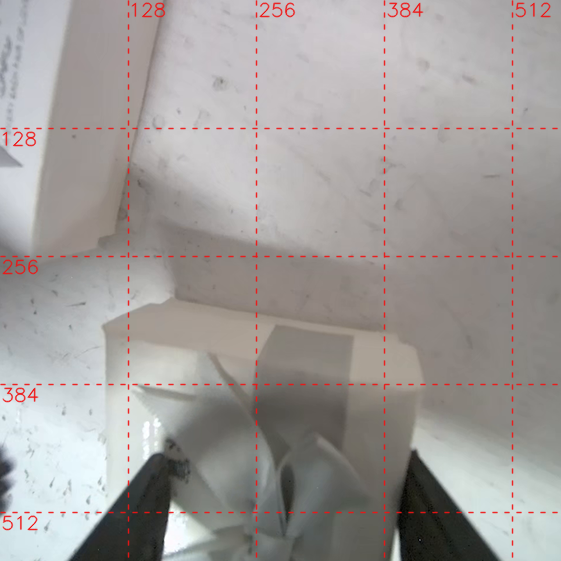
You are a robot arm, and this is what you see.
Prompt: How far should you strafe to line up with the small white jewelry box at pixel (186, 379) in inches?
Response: In the left-right direction, the small white jewelry box at pixel (186, 379) is displaced from the claw by 0.9 in to the left.

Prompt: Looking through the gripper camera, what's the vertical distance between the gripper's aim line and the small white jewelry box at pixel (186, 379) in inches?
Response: The up/down move of the end effector in its own frame that lines it up with the small white jewelry box at pixel (186, 379) is 0.9 in up.

